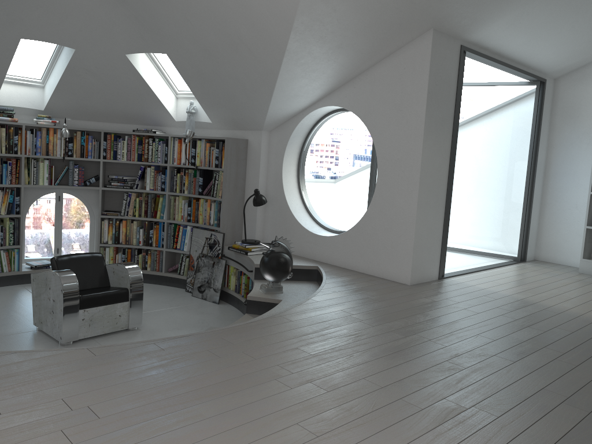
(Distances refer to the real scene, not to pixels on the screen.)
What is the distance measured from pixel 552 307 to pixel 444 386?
91.9 inches

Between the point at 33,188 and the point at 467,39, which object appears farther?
the point at 33,188

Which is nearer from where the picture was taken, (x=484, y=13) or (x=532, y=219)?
(x=484, y=13)

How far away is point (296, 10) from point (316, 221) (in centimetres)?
284

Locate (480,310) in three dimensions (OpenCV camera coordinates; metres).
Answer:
(1.54, 0.87, 4.29)

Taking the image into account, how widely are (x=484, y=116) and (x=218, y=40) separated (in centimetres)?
2499

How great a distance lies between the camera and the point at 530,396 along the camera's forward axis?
8.77 feet

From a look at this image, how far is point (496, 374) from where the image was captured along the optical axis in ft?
9.61

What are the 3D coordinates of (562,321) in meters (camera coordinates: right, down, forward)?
(2.14, 0.92, 4.12)

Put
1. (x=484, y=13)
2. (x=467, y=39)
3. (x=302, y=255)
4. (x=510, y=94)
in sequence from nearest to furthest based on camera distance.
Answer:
(x=484, y=13), (x=467, y=39), (x=302, y=255), (x=510, y=94)

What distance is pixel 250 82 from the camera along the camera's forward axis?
5443 mm

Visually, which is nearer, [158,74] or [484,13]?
[484,13]

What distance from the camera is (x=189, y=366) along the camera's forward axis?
275 cm

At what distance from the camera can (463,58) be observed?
5269 mm

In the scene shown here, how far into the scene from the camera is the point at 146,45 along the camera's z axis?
5.77 m

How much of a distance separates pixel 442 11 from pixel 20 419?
4307mm

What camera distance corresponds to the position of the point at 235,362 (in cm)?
284

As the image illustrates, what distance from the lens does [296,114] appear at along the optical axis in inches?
241

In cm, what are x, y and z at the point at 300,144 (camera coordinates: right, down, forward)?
(5, -78, 641)

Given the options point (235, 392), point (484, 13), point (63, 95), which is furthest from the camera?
point (63, 95)

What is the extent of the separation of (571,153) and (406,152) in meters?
3.07

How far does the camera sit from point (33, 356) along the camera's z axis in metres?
2.74

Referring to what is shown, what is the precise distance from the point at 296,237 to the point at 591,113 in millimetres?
4097
